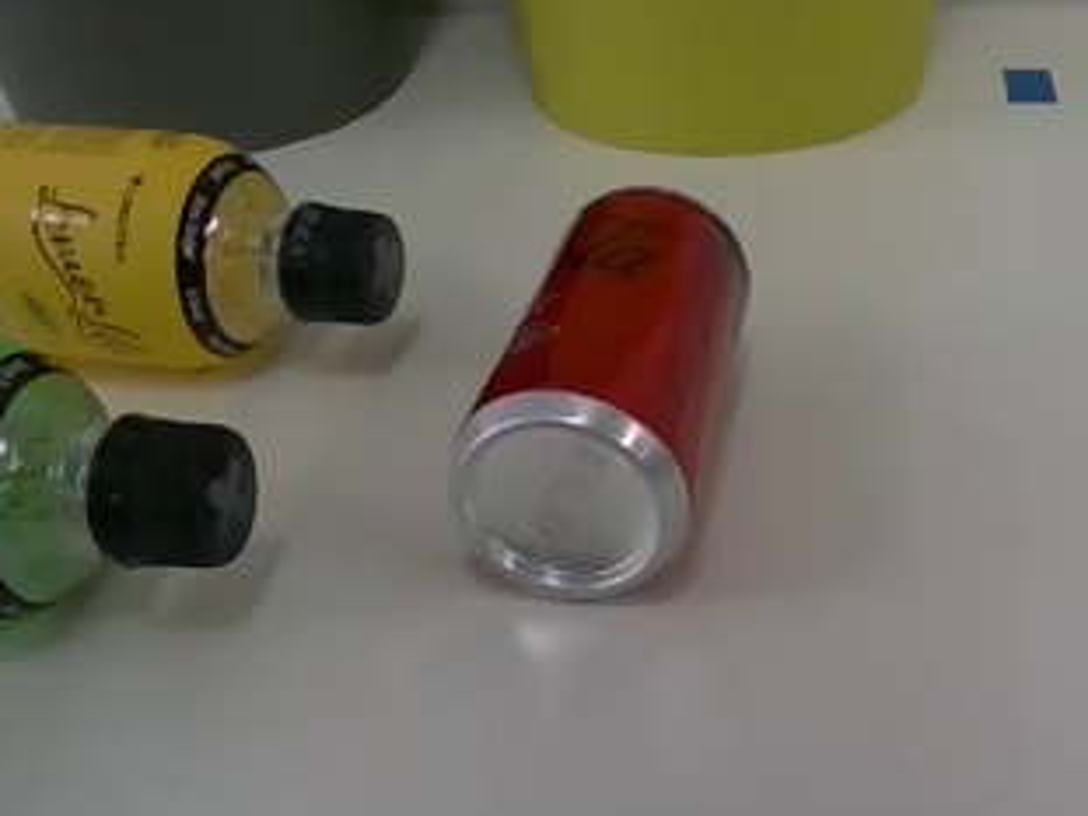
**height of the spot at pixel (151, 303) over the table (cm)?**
Its height is 3.2 cm.

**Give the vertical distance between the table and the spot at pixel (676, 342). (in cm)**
It's 4.7 cm up.

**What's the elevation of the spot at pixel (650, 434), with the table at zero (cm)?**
Its height is 4.4 cm.

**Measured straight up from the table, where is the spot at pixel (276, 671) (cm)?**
Its height is 0.0 cm.

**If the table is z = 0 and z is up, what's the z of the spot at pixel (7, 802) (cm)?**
It's 0.0 cm up.

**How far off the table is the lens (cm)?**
It's 19.8 cm up.

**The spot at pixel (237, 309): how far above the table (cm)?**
Its height is 2.7 cm.

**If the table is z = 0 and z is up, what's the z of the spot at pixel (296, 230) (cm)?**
Its height is 4.4 cm.

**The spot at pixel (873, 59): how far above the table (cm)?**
It's 2.6 cm up.

